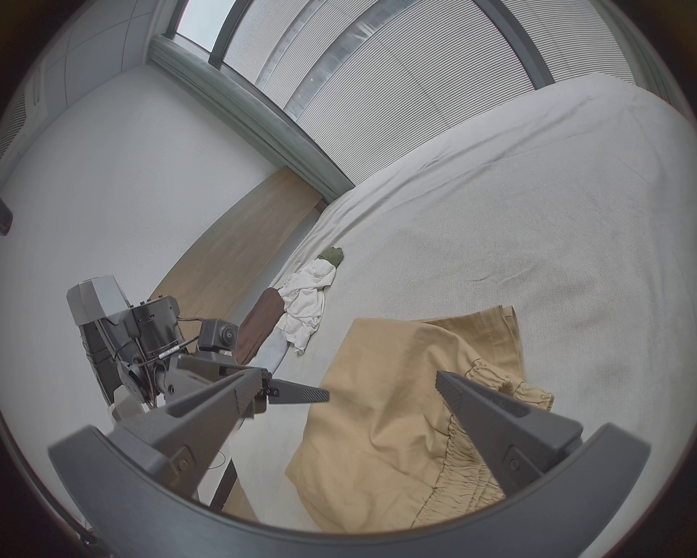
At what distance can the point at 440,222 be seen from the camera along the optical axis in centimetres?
31.9

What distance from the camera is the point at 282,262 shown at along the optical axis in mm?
1157

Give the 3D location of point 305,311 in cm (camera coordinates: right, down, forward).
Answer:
(-10.0, 7.5, 43.4)

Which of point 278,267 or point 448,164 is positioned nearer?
point 448,164

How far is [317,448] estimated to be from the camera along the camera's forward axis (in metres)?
0.168

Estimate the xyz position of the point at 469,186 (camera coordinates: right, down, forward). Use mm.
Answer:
(245, -187, 316)

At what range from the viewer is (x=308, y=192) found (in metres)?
1.343

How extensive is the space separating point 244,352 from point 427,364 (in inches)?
21.39

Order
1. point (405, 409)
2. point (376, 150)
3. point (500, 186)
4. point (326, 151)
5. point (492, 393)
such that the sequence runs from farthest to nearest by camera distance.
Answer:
1. point (326, 151)
2. point (376, 150)
3. point (500, 186)
4. point (405, 409)
5. point (492, 393)

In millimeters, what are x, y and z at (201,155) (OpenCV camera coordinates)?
(-996, -844, 929)

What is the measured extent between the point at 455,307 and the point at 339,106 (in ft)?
4.354

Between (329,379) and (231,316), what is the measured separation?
0.889 meters

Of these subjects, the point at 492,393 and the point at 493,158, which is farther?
the point at 493,158

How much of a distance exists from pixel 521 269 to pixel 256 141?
5.487ft

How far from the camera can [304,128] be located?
1.101m

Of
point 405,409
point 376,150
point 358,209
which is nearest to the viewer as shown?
point 405,409

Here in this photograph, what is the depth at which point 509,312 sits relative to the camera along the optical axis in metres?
0.141

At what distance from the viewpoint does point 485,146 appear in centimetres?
36.0

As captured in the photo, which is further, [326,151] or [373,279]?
[326,151]

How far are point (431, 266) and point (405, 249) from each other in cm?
8.8

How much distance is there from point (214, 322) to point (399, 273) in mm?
280

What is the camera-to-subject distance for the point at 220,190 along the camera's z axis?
1.001 m

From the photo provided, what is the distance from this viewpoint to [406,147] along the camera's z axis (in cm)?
97.4
